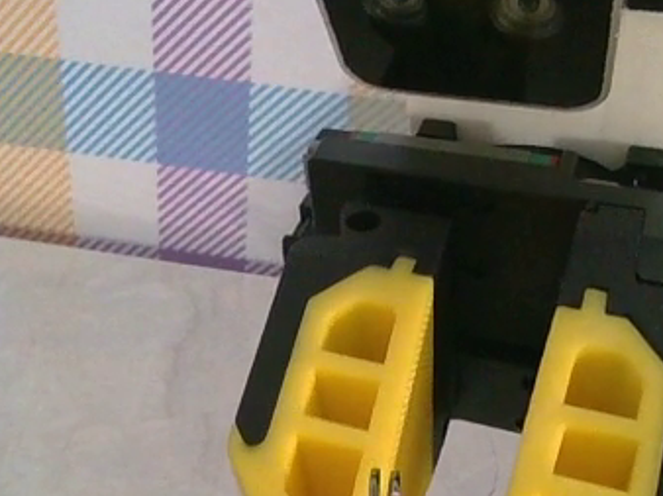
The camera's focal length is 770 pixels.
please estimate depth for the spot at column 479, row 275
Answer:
It's about 15 cm away.
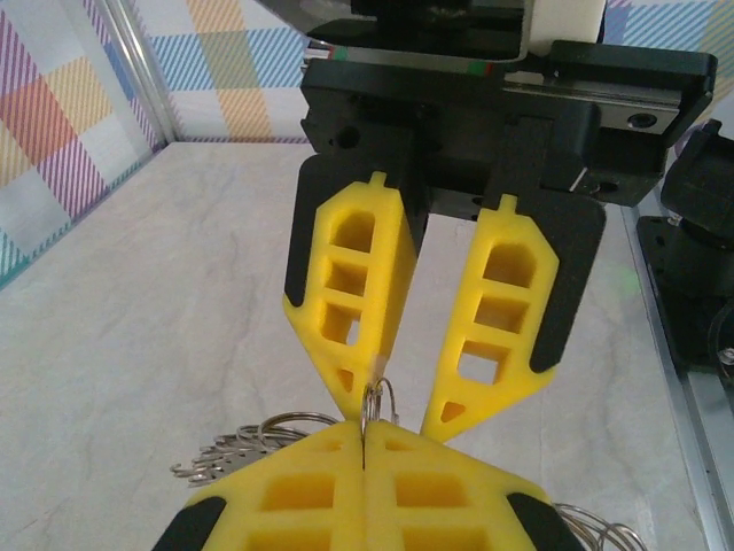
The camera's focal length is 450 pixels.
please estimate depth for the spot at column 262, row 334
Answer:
It's about 44 cm away.
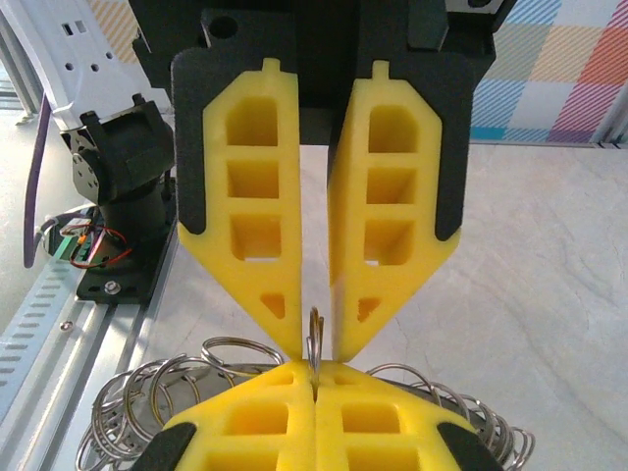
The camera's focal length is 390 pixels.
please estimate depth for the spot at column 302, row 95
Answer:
It's about 11 cm away.
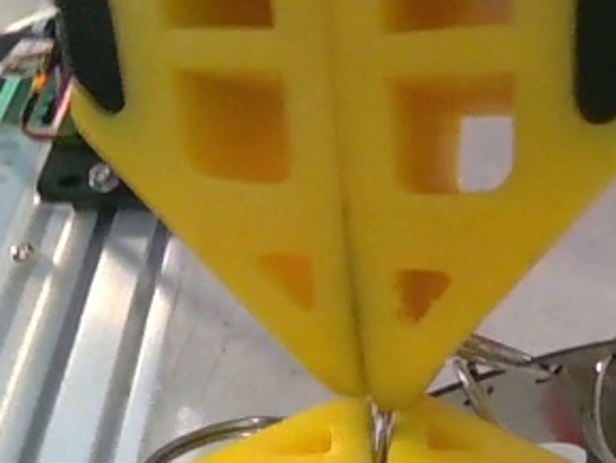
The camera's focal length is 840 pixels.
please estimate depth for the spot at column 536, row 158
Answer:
It's about 6 cm away.
